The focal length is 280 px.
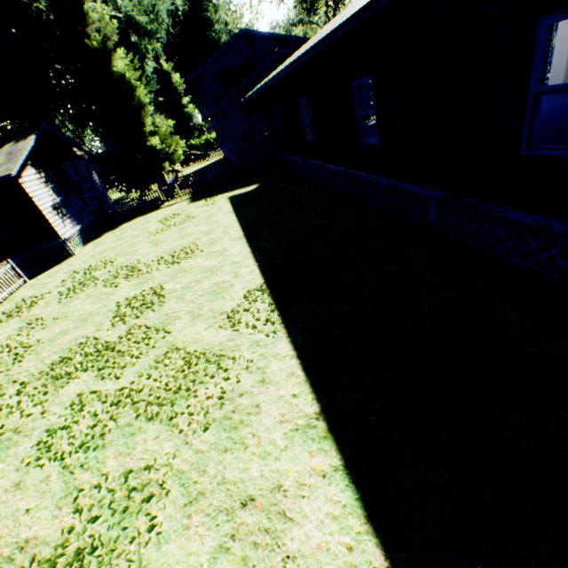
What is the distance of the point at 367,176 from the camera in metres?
8.72

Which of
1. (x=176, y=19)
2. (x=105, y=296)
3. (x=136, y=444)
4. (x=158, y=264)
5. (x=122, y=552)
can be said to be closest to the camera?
(x=122, y=552)

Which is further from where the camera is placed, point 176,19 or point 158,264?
point 176,19

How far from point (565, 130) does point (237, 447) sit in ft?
35.0

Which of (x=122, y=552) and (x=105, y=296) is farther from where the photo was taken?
(x=105, y=296)

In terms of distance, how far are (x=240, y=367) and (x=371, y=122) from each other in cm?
1945

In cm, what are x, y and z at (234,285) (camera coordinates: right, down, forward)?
(-133, 4, 766)

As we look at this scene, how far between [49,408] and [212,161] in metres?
38.1

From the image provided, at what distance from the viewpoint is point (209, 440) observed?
4.04m

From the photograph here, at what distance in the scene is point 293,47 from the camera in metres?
27.8

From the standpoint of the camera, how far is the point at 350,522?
2.85 m

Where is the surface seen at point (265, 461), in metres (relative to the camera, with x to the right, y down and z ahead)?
(-0.23, 2.24, 3.57)

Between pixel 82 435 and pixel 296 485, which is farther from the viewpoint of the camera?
pixel 82 435

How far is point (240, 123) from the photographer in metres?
20.9

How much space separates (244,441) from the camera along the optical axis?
3881 millimetres

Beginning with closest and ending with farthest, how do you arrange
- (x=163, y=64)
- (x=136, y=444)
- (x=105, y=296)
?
(x=136, y=444)
(x=105, y=296)
(x=163, y=64)

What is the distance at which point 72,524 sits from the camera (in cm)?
362

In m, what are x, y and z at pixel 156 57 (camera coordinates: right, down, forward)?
(-22.11, -39.37, 49.31)

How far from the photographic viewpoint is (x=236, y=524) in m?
3.11

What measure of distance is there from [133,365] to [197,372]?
1.76 metres

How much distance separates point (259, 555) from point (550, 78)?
18394 mm

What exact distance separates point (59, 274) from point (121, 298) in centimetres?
712

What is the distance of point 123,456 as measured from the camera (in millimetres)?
4223
